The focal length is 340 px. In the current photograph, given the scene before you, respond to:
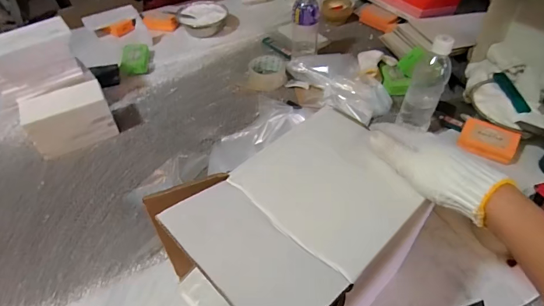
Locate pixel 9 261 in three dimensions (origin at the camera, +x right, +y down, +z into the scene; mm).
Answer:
(-431, 178, 564)

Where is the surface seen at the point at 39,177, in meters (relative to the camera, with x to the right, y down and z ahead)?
(-0.467, 0.048, 0.689)

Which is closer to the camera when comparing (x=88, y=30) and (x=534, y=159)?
(x=534, y=159)

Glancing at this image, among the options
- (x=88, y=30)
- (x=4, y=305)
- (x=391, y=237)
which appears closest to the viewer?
(x=391, y=237)

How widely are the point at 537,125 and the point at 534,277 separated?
0.538 metres

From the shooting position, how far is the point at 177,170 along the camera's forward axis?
0.617 m

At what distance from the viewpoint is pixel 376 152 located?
367 millimetres

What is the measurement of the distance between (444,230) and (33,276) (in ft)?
2.174

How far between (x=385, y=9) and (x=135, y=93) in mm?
789

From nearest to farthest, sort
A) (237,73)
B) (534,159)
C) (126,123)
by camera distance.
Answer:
(534,159) → (126,123) → (237,73)

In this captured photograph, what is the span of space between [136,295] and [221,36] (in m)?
0.787

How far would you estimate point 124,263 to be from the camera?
553mm

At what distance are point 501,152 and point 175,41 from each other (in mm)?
885

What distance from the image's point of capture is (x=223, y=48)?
100.7 cm

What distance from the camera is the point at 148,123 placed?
790mm

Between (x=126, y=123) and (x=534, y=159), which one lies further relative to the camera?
(x=126, y=123)

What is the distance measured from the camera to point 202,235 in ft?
1.006

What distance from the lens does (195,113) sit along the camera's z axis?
0.800 metres

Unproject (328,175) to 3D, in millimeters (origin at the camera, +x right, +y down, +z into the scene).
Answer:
(59, 24, 356)

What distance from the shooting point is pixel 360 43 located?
1.019 meters

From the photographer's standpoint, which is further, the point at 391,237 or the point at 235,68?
the point at 235,68

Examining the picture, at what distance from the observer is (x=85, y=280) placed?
1.761ft

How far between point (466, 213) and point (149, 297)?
433mm
